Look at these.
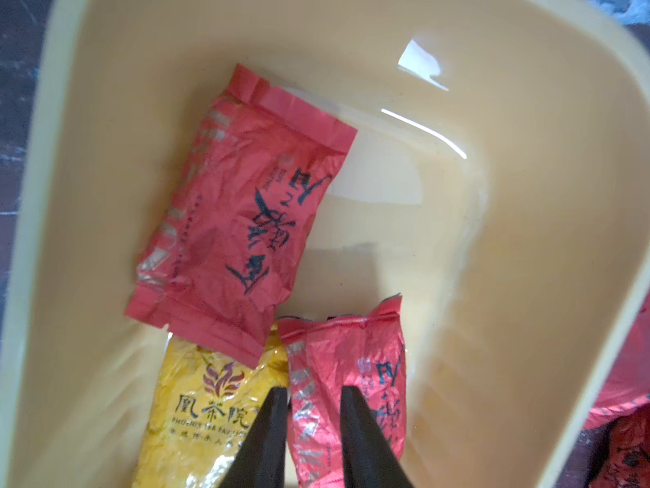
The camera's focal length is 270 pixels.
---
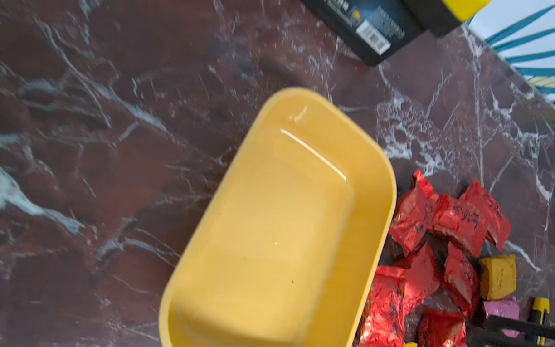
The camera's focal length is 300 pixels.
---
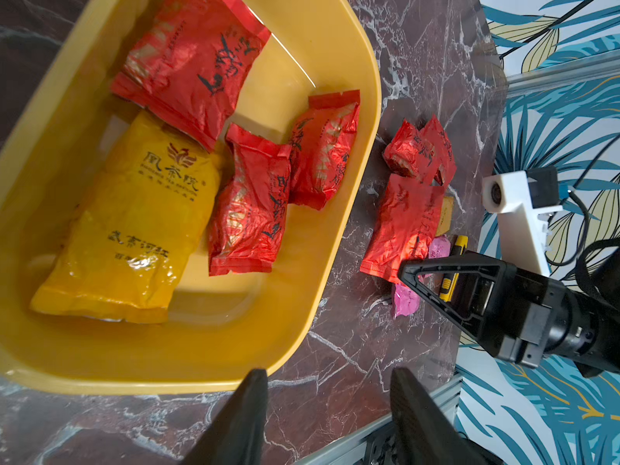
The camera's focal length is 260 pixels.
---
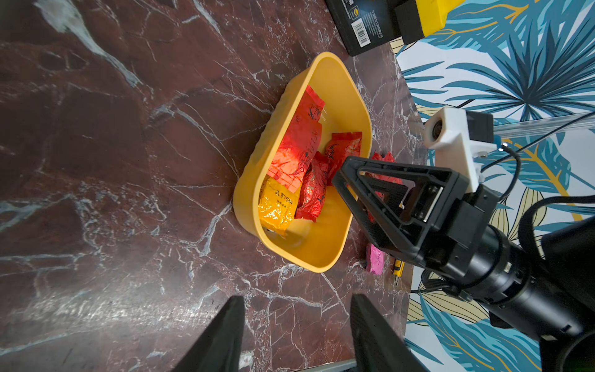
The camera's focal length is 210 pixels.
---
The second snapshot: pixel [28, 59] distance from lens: 267 mm
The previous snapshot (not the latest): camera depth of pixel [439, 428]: 63 mm
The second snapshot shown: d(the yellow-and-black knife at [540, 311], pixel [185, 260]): 601 mm
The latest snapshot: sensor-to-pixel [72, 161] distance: 152 mm
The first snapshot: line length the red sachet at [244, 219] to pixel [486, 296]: 109 mm
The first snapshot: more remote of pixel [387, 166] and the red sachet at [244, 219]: Pixel [387, 166]
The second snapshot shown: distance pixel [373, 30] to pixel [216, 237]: 282 mm
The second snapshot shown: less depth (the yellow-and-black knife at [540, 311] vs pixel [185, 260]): Pixel [185, 260]
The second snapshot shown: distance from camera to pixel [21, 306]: 229 mm
